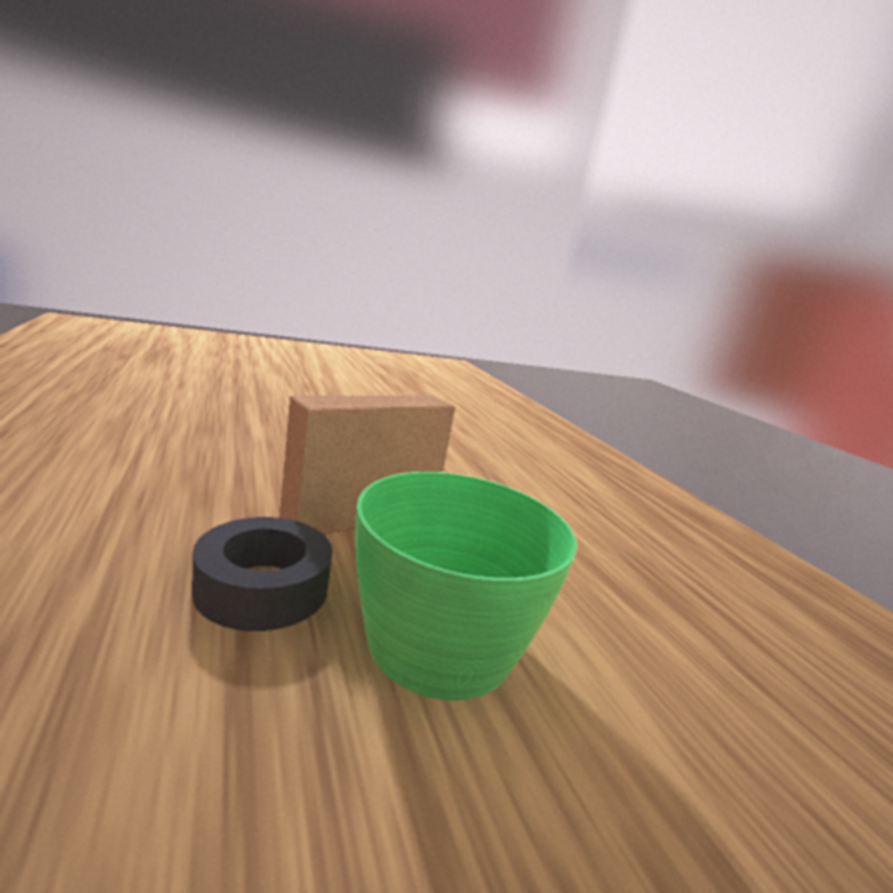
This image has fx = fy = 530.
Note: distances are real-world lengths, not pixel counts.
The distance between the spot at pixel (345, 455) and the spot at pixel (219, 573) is 8.4 centimetres.
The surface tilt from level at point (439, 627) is 80°.
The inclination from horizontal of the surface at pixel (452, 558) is 76°.
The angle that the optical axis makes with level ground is 19°.
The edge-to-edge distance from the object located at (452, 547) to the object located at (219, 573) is 1.6 centimetres.
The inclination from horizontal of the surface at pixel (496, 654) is 77°.
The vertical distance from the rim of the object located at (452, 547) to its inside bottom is 5.0 centimetres.
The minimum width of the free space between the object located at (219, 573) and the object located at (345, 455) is 1.4 centimetres.
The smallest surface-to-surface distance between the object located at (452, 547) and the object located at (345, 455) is 5.1 centimetres.
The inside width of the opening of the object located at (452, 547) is 7.6 centimetres.
